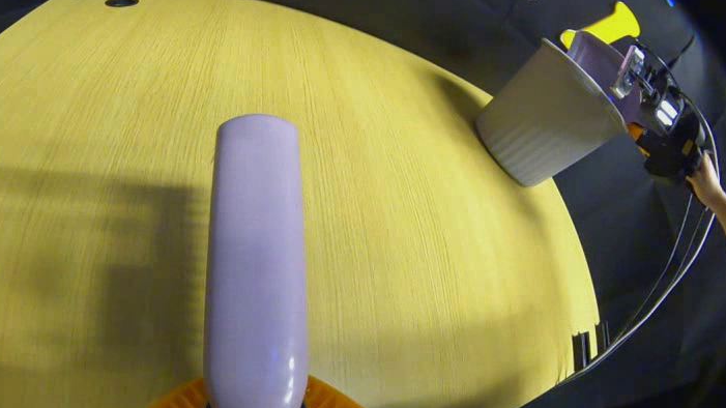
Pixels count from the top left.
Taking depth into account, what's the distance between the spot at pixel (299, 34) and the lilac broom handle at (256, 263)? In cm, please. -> 50.7
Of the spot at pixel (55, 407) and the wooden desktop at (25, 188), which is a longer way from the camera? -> wooden desktop at (25, 188)
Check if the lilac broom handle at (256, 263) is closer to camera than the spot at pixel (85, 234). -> Yes
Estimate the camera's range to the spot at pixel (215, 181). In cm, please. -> 12.5
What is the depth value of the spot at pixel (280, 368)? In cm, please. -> 9.6
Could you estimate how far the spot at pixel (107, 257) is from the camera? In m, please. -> 0.167
